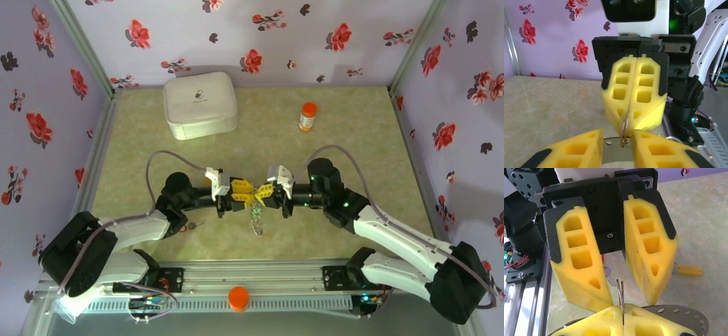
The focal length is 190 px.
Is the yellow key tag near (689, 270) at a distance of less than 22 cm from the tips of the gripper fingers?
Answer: no
